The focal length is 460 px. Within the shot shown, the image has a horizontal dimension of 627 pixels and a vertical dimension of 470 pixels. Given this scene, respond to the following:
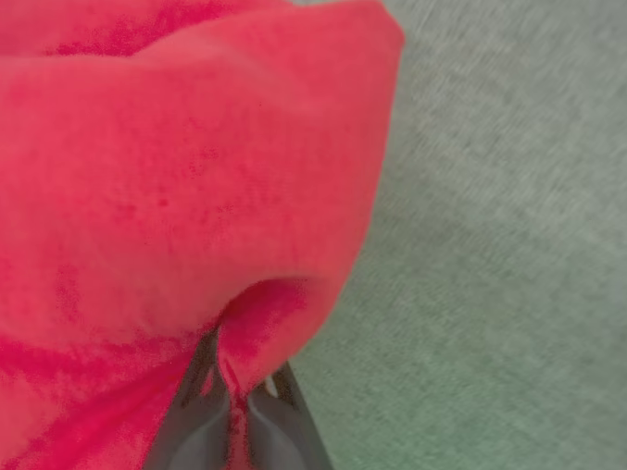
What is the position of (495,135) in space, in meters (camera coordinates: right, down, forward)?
(0.044, -0.025, 0.124)

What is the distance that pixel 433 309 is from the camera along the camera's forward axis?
12.3cm

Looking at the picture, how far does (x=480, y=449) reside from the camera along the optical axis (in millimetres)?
122

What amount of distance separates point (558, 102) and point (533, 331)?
5.7 cm

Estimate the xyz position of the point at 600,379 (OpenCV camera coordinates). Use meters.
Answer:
(0.069, 0.035, 0.122)

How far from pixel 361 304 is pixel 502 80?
67 mm

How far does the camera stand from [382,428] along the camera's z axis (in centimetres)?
12.3

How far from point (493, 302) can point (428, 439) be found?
39mm

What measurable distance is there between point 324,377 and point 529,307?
54mm

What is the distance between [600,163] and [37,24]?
0.515ft

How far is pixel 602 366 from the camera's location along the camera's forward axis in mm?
122

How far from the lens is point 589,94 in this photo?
12.4cm

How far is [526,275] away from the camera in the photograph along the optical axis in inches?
4.83

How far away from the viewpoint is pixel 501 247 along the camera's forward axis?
0.123m

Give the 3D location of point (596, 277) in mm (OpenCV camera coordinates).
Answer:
(68, 10, 122)

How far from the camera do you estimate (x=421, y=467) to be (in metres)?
0.122

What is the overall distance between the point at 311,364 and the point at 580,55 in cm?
10.2

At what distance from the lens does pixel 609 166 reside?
0.123 meters
